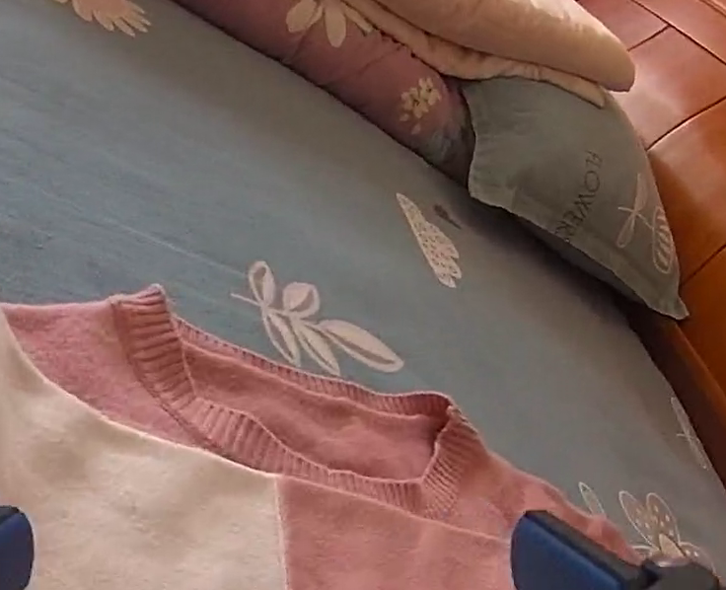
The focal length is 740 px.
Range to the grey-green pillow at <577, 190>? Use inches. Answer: Its depth is about 35.2 in.
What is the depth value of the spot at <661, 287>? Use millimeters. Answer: 1028 mm or so.
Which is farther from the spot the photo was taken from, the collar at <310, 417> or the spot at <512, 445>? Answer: I'd go with the spot at <512, 445>.
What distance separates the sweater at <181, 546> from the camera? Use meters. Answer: Looks like 0.240 m.
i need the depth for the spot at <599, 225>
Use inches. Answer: Depth: 36.5 in.
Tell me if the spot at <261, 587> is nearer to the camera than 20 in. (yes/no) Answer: yes
